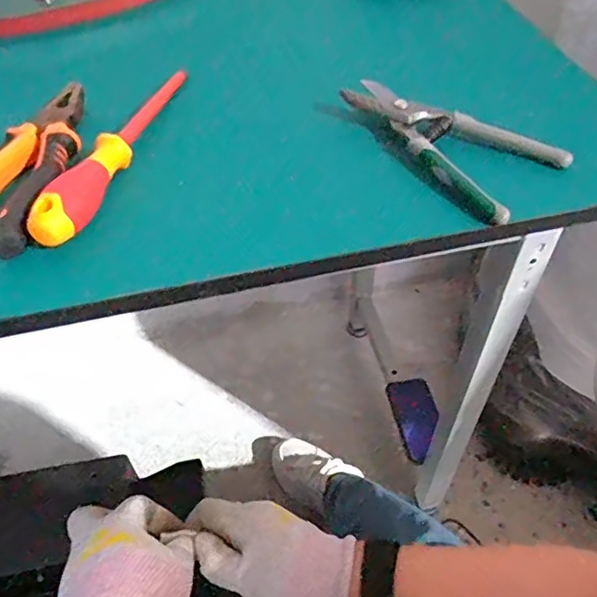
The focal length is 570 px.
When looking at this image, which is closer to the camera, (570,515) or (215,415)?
(570,515)

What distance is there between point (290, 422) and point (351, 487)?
12.07 inches

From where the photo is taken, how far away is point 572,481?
96.8cm

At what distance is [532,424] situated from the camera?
98.9 cm

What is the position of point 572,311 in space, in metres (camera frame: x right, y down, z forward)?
(0.431, 0.022, 0.870)

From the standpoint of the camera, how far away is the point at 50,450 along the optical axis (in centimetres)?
110.3

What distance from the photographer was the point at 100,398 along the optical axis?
48.18 inches

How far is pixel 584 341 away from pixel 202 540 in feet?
2.39

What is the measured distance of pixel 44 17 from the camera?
0.62 meters

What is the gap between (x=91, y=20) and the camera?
64.8 cm

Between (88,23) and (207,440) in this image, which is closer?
(88,23)

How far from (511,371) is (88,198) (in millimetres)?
793

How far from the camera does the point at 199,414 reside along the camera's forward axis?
45.58 inches

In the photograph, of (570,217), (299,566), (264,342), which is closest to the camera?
(299,566)

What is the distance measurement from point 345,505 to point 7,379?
2.657 feet

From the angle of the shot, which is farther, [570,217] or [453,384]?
[453,384]

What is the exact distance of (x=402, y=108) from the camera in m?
0.48

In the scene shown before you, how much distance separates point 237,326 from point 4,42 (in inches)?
30.26

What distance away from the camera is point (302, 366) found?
125.0 cm

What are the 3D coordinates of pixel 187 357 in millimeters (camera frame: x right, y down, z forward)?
(-252, 139, 1308)

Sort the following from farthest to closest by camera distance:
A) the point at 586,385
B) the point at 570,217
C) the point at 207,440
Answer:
1. the point at 207,440
2. the point at 586,385
3. the point at 570,217

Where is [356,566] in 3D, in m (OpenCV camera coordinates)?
(0.041, 0.190, 0.386)

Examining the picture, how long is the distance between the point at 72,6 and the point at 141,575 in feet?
1.87
